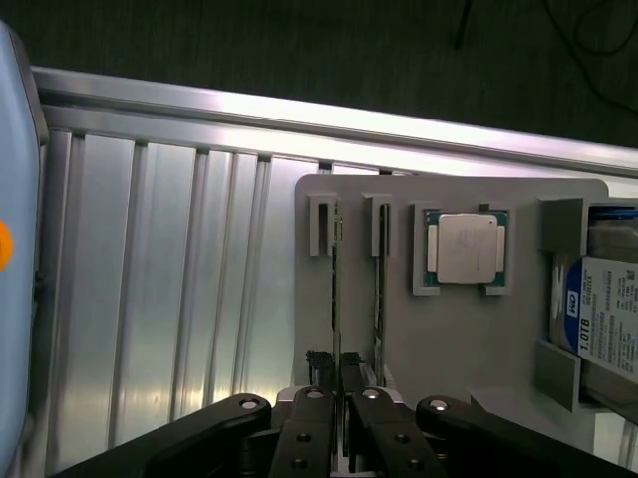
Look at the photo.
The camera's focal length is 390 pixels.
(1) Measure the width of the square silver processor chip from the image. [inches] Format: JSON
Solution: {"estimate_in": 1.5}
